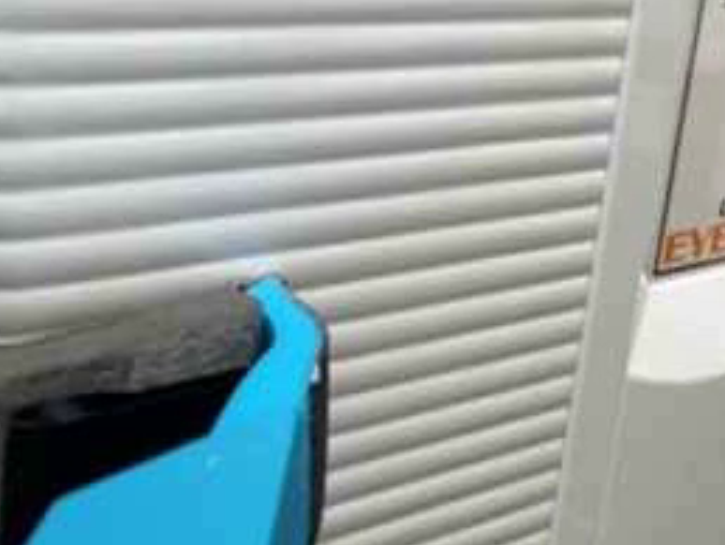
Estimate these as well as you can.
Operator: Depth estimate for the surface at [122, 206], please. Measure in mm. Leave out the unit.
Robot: 191
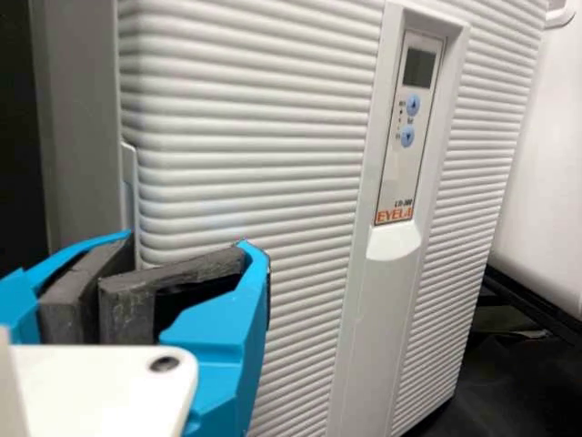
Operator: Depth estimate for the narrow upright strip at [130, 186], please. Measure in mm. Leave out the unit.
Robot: 193
